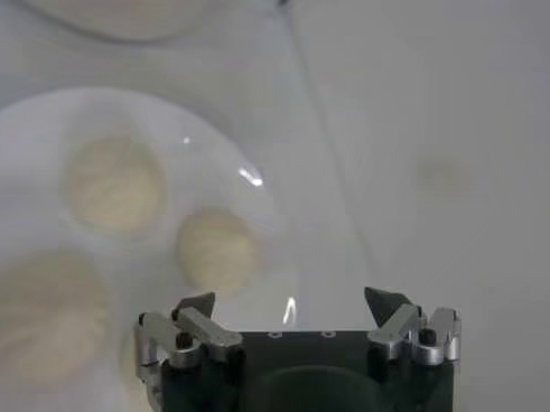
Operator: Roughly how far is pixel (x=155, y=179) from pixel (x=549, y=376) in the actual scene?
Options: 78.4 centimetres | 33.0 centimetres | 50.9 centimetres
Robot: 50.9 centimetres
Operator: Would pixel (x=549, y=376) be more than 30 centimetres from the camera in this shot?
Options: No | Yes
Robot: Yes
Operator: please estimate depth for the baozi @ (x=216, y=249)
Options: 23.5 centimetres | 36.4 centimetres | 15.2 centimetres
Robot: 36.4 centimetres
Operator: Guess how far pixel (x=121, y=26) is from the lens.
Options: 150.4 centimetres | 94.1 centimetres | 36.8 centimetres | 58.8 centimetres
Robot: 36.8 centimetres
